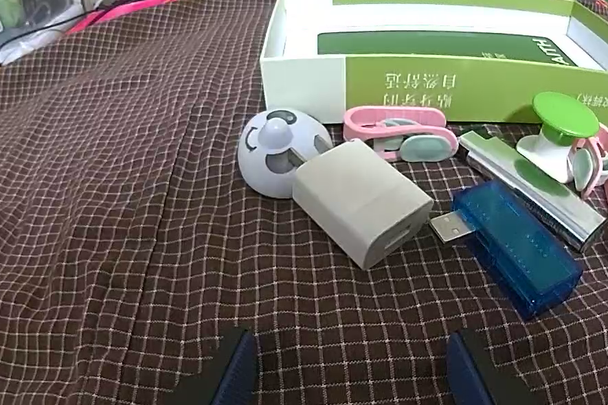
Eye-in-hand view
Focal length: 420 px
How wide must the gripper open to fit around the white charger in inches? 1.7 inches.
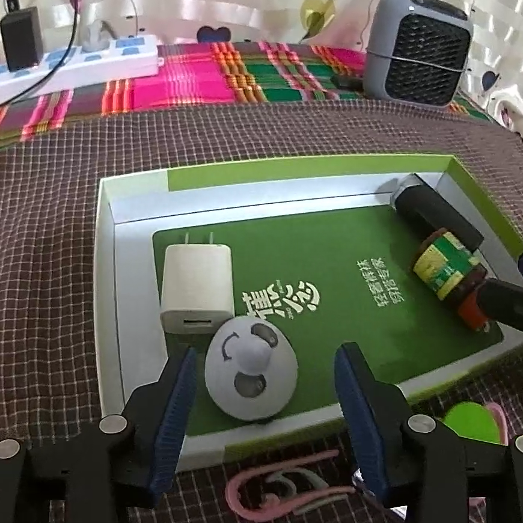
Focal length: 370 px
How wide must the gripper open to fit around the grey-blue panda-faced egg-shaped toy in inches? 1.5 inches.
